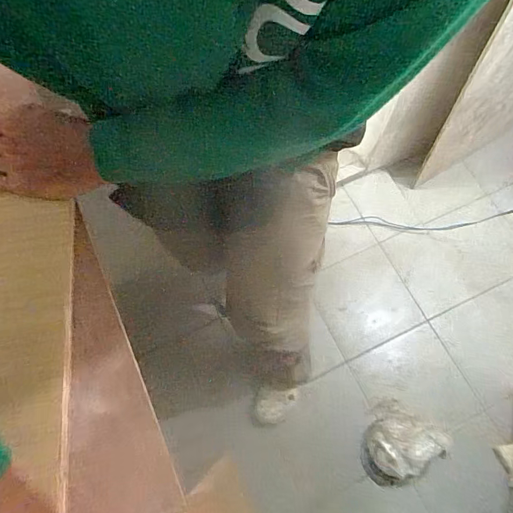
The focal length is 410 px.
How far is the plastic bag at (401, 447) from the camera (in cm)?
119.6
